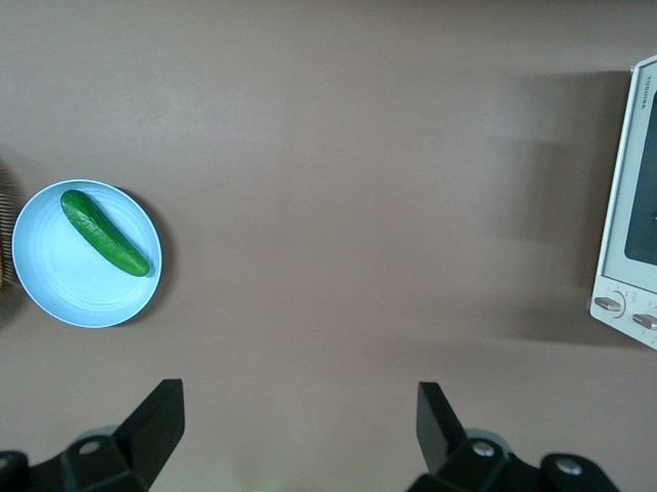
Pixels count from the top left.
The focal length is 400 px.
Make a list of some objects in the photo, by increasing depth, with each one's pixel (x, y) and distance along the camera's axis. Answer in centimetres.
1. white toaster oven: [624, 293], 52.6 cm
2. green cucumber: [87, 218], 56.8 cm
3. brown brush: [9, 196], 60.8 cm
4. light blue plate: [53, 263], 61.7 cm

